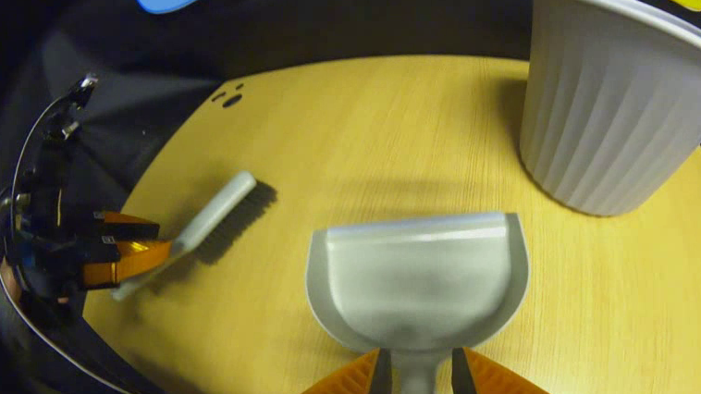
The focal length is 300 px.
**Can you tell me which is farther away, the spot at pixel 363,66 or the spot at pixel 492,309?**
The spot at pixel 363,66.

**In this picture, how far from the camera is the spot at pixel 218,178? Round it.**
~45 centimeters.

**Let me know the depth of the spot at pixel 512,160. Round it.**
~33 centimeters.

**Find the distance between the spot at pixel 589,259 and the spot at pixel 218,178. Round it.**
~52 centimeters.

